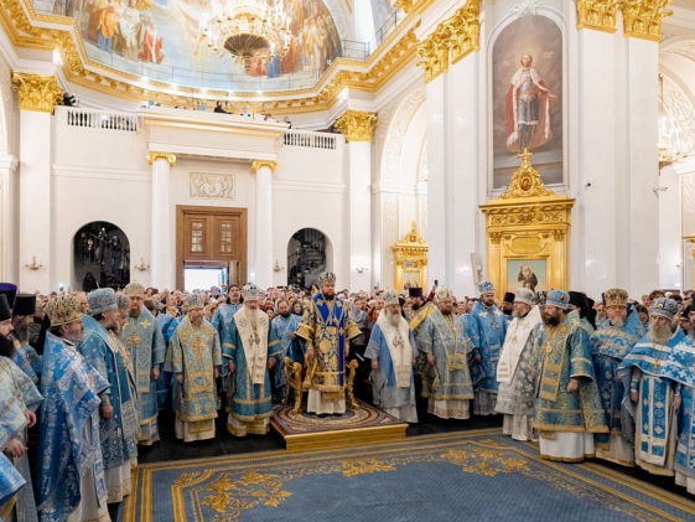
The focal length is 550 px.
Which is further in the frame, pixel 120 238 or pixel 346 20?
pixel 346 20

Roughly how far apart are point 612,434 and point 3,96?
16205mm

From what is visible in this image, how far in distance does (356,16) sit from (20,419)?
2013 cm

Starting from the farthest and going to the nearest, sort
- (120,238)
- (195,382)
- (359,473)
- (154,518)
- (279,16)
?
(279,16) → (120,238) → (195,382) → (359,473) → (154,518)

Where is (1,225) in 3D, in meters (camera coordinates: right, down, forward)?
(-9.43, -0.96, 14.34)

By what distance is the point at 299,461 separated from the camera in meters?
5.94

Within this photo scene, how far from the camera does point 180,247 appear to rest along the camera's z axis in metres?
17.5

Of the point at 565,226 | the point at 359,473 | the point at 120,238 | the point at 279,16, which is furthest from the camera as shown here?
the point at 279,16

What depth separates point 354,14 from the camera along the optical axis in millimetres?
20486

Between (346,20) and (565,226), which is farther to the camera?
(346,20)

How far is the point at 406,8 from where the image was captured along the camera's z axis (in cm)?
1576

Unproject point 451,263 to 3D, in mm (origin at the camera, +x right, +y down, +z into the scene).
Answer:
(2484, 84, 13407)

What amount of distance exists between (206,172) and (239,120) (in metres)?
2.03

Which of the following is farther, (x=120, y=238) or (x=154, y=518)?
(x=120, y=238)

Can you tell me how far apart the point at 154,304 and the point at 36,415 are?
248 inches

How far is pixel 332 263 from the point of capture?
64.4ft

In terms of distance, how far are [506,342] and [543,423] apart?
4.19 ft

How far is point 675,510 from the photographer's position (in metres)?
4.84

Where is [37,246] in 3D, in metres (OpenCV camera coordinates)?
(-9.11, -0.42, 15.50)

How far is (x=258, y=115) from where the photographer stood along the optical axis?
69.6ft

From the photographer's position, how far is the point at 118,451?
469 cm

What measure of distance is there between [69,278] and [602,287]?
1451 cm

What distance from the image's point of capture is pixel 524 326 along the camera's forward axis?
7.07m
